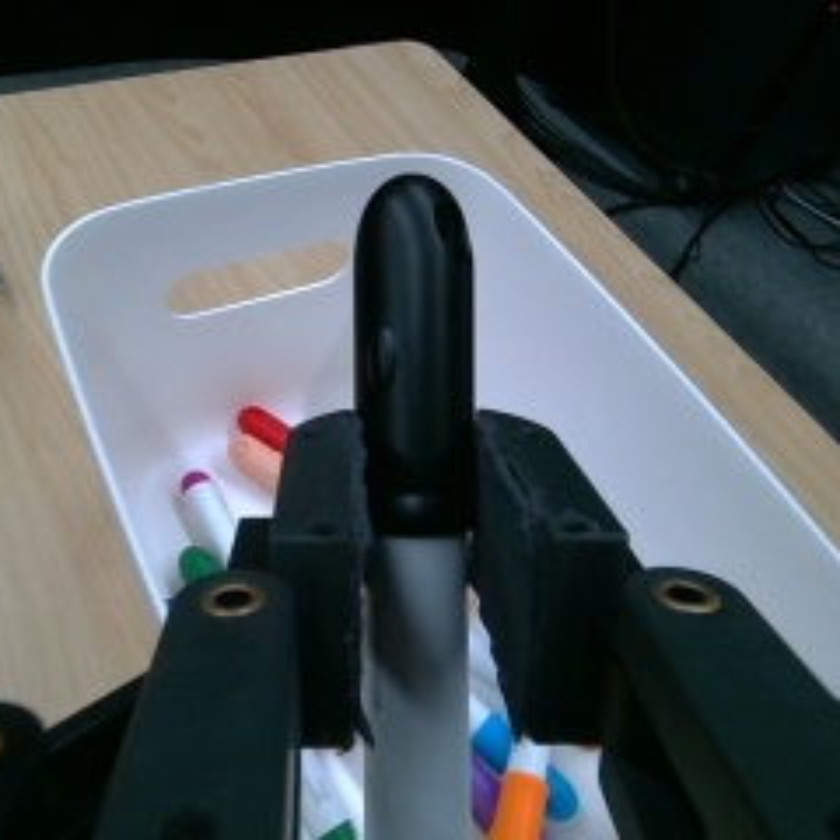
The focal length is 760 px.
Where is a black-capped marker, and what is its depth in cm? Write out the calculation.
Position in the image: (411, 372)
Edge pixels: (414, 176), (414, 537)
Size in the image = 537 - 176 = 361 px
Real size ≈ 4.7 cm
Depth = focal length · real size / size in the image = 760 · 4.7 / 361 = 9.9 cm
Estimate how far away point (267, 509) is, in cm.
35.9
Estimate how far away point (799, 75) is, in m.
1.409
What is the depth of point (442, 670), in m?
0.097
